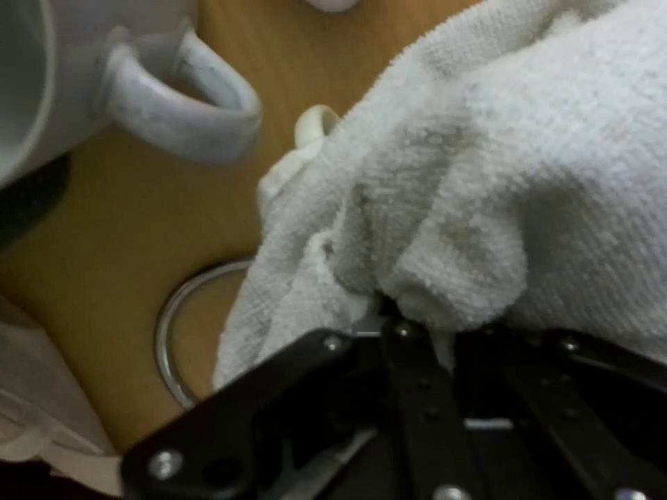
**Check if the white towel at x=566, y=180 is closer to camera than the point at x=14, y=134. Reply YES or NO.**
YES.

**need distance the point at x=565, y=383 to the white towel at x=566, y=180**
The point at x=565, y=383 and the white towel at x=566, y=180 sit about 0.039 meters from each other.

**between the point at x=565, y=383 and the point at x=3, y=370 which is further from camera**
Between the point at x=565, y=383 and the point at x=3, y=370, the greater distance from the camera belongs to the point at x=3, y=370.

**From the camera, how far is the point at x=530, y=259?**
The distance between the lens and the point at x=530, y=259 is 0.111 meters.

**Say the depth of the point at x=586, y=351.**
In this image, the depth of the point at x=586, y=351 is roughly 0.117 meters.

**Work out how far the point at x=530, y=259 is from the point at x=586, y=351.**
A string stretched from the point at x=530, y=259 to the point at x=586, y=351 would measure 0.026 meters.

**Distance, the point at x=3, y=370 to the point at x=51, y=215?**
Measured in 3D, the distance from the point at x=3, y=370 to the point at x=51, y=215 is 0.077 meters.

